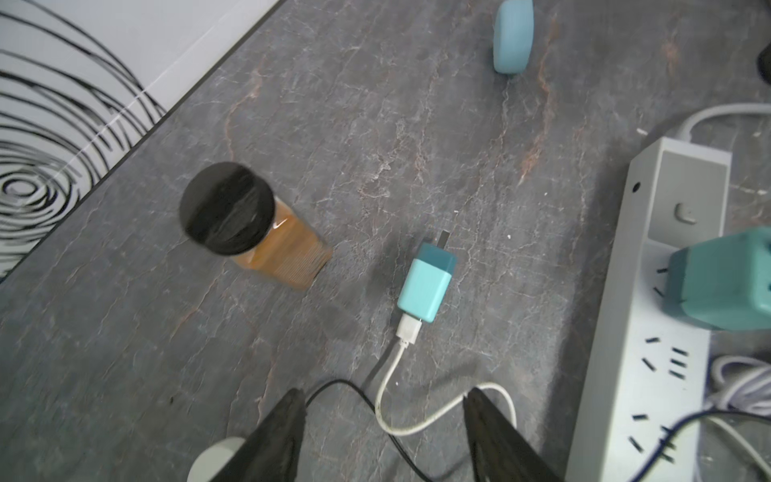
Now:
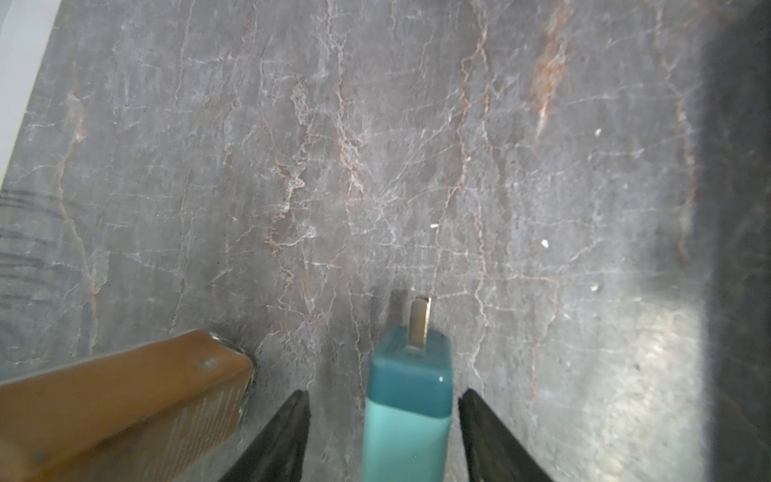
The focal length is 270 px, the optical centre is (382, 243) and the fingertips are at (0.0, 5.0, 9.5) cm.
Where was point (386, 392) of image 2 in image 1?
[424, 257]
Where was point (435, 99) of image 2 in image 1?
[473, 152]
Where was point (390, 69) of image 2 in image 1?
[454, 130]
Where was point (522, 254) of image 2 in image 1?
[496, 238]
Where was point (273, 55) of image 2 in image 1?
[392, 99]
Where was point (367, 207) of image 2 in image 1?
[422, 191]
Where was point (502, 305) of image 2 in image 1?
[481, 260]
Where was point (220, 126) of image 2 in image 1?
[349, 123]
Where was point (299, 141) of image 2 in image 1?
[394, 146]
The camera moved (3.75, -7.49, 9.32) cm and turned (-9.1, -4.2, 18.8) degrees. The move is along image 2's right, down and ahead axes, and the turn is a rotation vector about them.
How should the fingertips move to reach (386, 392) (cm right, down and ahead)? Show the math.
Match in image 1: (424, 257)
Lens distortion: small
With the camera's turn undone = (424, 257) rotated by (9.1, 4.2, -18.8) degrees = (440, 197)
Parallax in y = 197 − 392 = -195 px
Pixels from centre = 197 − 243 = -46 px
Depth = (focal length × move down − pixels from centre × move ahead) ÷ parallax = (270 × (-7.49) − (-46) × 9.32) ÷ (-195) = (-2022.3 − (-428.72)) ÷ (-195) = -1593.58 ÷ (-195) = 8.2 cm
Right of the camera ≈ 0.1 cm
Down from the camera ≈ 4.2 cm
Offset = (right, down, depth) − fingertips = (0.1, 4.2, 8.2) − (0.0, 5.0, 9.5) = (0.1, -0.8, -1.3) cm
Is that point where the fingertips would close? maybe
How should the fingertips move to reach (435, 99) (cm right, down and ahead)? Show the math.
Match in image 1: (473, 152)
Lens distortion: small
With the camera's turn undone = (473, 152) rotated by (9.1, 4.2, -18.8) degrees = (458, 67)
Parallax in y = 67 − 99 = -32 px
Pixels from centre = 67 − 243 = -176 px
Depth = (focal length × move down − pixels from centre × move ahead) ÷ parallax = (270 × (-7.49) − (-176) × 9.32) ÷ (-32) = (-2022.3 − (-1640.32)) ÷ (-32) = -381.98 ÷ (-32) = 11.9 cm
Right of the camera ≈ 2.3 cm
Down from the camera ≈ -6.0 cm
Offset = (right, down, depth) − fingertips = (2.3, -6.0, 11.9) − (0.0, 5.0, 9.5) = (2.3, -11.0, 2.4) cm
Is that point where the fingertips would close? no
